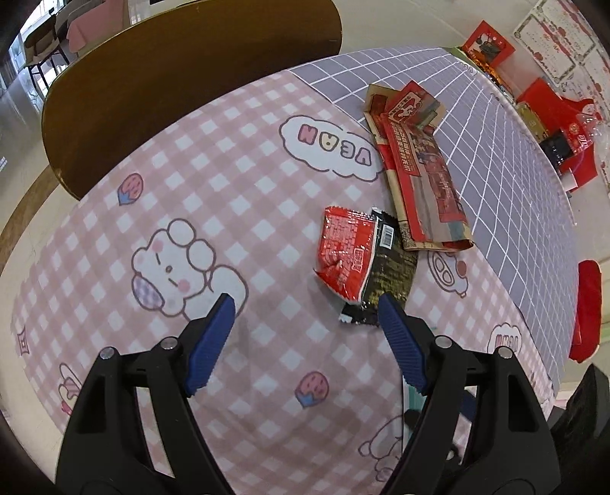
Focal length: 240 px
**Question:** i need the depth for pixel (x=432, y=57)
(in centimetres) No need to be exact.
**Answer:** roughly 38 centimetres

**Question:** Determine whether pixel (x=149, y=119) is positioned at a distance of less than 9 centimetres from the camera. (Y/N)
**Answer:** N

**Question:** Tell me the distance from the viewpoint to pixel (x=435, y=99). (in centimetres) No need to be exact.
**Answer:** roughly 20 centimetres

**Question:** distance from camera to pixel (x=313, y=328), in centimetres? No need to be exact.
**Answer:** roughly 14 centimetres

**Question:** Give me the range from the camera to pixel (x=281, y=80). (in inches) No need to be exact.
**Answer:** roughly 8 inches

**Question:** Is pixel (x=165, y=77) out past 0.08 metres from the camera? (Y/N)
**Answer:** Y

